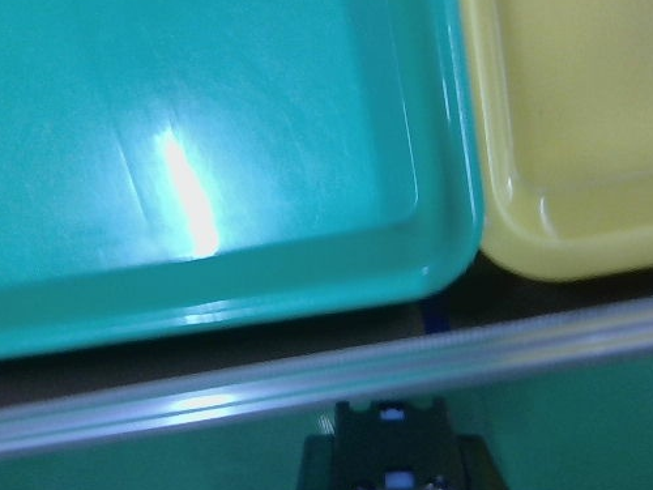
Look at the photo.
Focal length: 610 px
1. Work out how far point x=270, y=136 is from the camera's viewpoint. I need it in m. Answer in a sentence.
Along the camera's viewing axis, point x=270, y=136 is 0.224 m out.
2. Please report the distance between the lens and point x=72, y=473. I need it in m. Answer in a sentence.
In camera coordinates, point x=72, y=473 has a depth of 0.205 m.
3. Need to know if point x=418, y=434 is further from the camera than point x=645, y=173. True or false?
False.
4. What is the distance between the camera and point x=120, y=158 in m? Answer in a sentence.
The picture puts point x=120, y=158 at a depth of 0.233 m.
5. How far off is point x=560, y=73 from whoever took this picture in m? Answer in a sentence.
The z-distance from the camera to point x=560, y=73 is 0.210 m.
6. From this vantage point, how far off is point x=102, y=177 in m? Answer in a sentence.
Measured from the camera, point x=102, y=177 is 0.236 m away.
